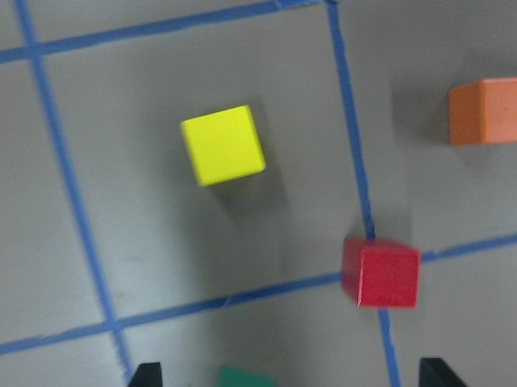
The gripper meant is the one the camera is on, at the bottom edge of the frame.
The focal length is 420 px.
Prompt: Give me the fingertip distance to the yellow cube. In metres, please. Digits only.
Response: 0.191

